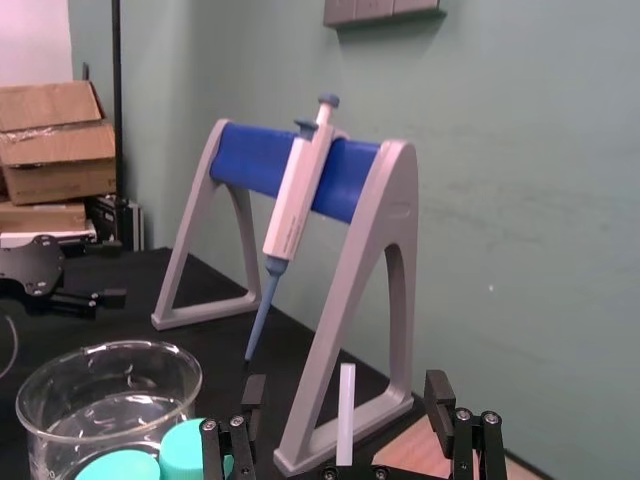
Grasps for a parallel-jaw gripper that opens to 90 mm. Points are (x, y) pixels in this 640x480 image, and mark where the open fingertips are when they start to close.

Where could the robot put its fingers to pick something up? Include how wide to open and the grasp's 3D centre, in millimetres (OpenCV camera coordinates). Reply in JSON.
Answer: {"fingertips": [[309, 434], [372, 439]], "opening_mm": 28, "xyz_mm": [8, 86, 177]}

